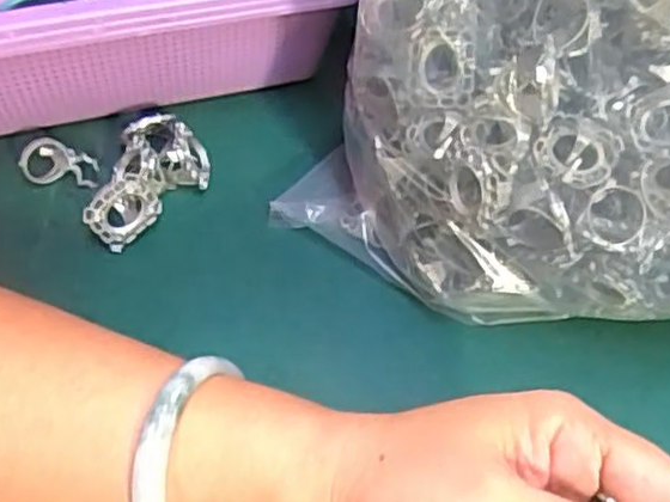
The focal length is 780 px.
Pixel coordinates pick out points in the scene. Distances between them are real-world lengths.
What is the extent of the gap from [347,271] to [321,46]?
0.13 m

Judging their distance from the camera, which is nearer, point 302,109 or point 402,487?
point 402,487

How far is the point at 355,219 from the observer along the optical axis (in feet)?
1.24

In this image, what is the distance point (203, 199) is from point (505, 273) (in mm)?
156

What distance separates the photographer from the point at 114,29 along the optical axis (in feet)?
1.09

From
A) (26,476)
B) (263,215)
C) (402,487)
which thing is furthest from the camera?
(263,215)

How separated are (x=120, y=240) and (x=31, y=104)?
0.08 m

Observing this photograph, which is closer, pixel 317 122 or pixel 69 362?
pixel 69 362

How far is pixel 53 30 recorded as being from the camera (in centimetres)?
32.5

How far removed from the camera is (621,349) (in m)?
0.34

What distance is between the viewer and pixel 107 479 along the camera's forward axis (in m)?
0.24

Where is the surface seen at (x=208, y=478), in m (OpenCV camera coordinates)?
(-0.038, 0.068, 0.236)

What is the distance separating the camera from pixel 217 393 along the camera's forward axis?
25.0cm

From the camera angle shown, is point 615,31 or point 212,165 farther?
point 212,165

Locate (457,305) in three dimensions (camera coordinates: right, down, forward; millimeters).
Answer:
(54, 24, 345)

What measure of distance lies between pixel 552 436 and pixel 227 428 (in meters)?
0.10

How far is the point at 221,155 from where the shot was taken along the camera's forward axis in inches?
15.92

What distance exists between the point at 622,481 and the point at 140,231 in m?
0.24

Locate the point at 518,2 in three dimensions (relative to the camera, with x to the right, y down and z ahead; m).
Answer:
(0.072, -0.097, 0.306)

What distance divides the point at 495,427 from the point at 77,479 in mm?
128

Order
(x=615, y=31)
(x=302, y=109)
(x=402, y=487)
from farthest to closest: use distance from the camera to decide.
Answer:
(x=302, y=109) > (x=615, y=31) > (x=402, y=487)

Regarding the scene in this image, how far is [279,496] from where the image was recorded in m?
0.23

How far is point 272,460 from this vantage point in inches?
9.16
